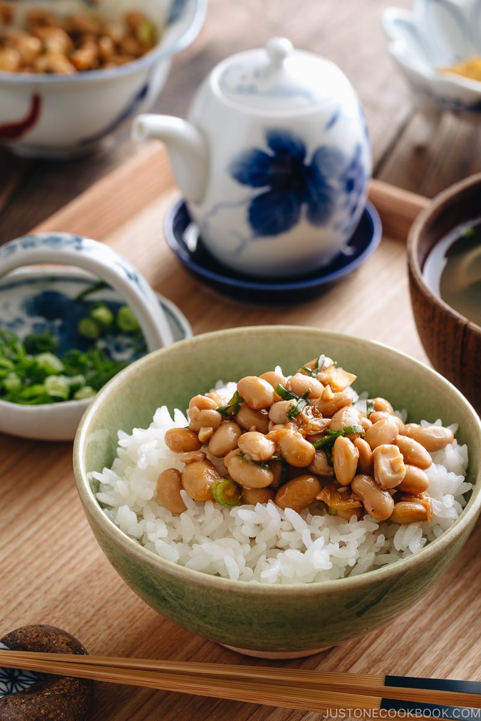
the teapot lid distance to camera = 18.5 inches
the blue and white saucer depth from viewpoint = 18.8 inches
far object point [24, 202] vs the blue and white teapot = point [24, 202]
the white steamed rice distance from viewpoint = 13.9 inches
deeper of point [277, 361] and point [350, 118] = point [350, 118]
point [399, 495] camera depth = 14.1 inches
